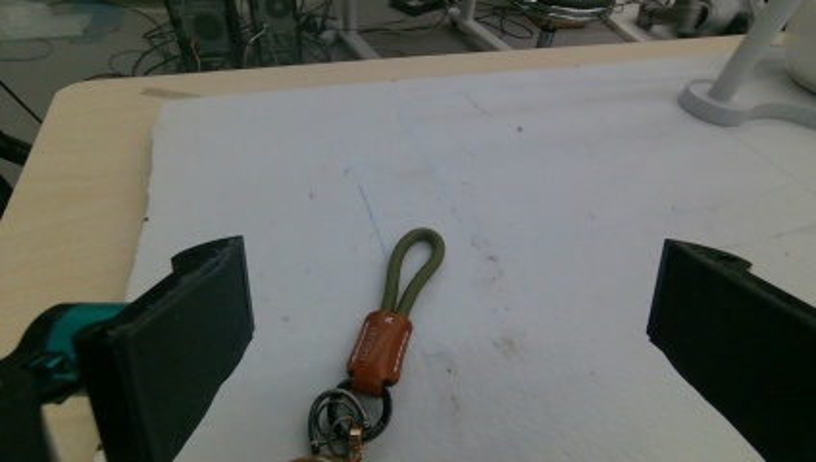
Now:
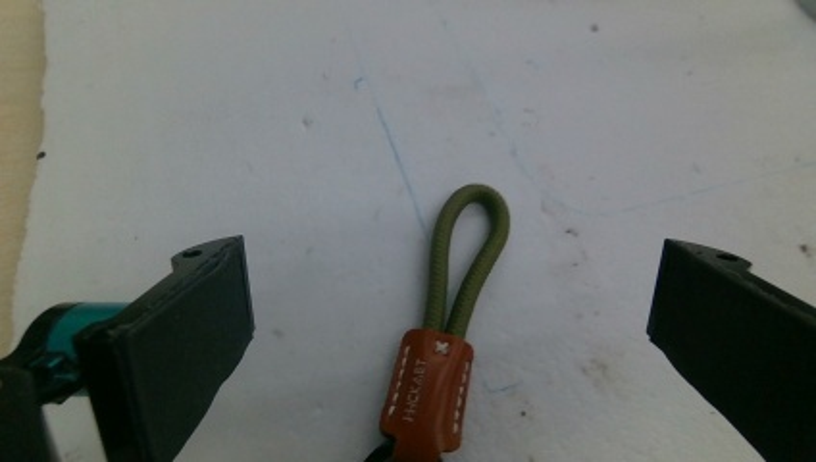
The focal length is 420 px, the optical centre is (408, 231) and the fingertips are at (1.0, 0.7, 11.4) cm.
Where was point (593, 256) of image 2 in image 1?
[507, 273]
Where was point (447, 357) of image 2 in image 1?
[392, 325]
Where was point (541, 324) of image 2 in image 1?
[466, 315]
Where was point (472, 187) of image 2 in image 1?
[420, 229]
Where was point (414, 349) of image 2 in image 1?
[371, 322]
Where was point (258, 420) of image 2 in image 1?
[268, 369]
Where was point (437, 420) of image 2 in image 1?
[382, 361]
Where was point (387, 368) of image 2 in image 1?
[355, 340]
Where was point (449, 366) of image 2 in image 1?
[393, 331]
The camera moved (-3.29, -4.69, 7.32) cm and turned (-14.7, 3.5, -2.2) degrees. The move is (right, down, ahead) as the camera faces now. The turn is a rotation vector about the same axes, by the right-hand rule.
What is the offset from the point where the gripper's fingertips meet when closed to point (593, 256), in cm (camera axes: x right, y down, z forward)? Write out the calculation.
Match in image 1: (507, 273)
Lens distortion: small
With the camera's turn undone = (507, 273) rotated by (14.7, -3.5, 2.2) degrees = (481, 168)
Disparity in x = 481 - 593 = -112 px
Pixels from centre = 481 - 408 = 73 px
Depth = (focal length * move right - pixels from centre * move ahead) / disparity = (420 * (-3.29) - 73 * 7.32) / (-112) = (-1381.8 - 534.36) / (-112) = -1916.16 / (-112) = 17.1 cm
Right of the camera = (x - centre x) * depth / focal length = (593 - 408) * 17.1 / 420 = 7.5 cm
Down from the camera = (y - centre y) * depth / focal length = (256 - 231) * 17.1 / 420 = 1.0 cm
Offset = (right, down, depth) - fingertips = (7.5, 1.0, 17.1) - (1.0, 0.7, 11.4) = (6.5, 0.3, 5.7) cm
Between the fingers? no
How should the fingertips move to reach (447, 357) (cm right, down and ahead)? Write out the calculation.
Match in image 1: (392, 325)
Lens distortion: small
With the camera's turn undone = (392, 325) rotated by (14.7, -3.5, 2.2) degrees = (365, 215)
Disparity in y = 215 - 357 = -142 px
Pixels from centre = 215 - 231 = -16 px
Depth = (focal length * move down - pixels from centre * move ahead) / disparity = (420 * (-4.69) - (-16) * 7.32) / (-142) = (-1969.8 - (-117.12)) / (-142) = -1852.68 / (-142) = 13.0 cm
Right of the camera = (x - centre x) * depth / focal length = (447 - 408) * 13.0 / 420 = 1.2 cm
Down from the camera = (y - centre y) * depth / focal length = (357 - 231) * 13.0 / 420 = 3.9 cm
Offset = (right, down, depth) - fingertips = (1.2, 3.9, 13.0) - (1.0, 0.7, 11.4) = (0.2, 3.2, 1.6) cm
Between the fingers? no
